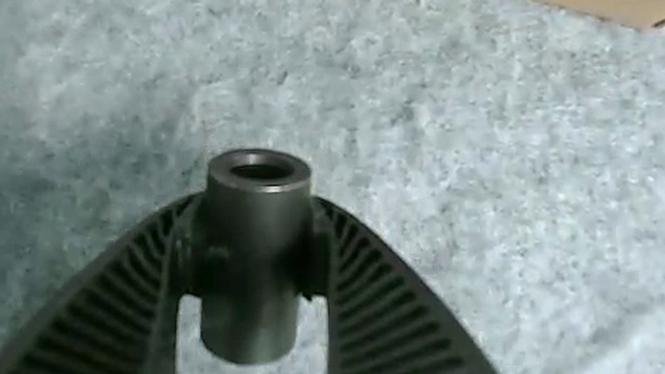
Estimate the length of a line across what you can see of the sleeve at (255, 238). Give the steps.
Actual size: about 3.8 cm
Opposite edges: (255, 150), (255, 363)
Size in pixels = 363 - 150 = 213 px
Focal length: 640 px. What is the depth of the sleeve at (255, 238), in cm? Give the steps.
Distance = focal length * actual size / size in pixels = 640 * 3.8 / 213 = 11.4 cm
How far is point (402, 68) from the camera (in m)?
0.175
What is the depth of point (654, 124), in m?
0.172
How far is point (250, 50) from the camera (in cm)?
17.6
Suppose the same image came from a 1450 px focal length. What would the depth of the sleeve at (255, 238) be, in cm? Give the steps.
Distance = focal length * actual size / size in pixels = 1450 * 3.8 / 213 = 25.9 cm
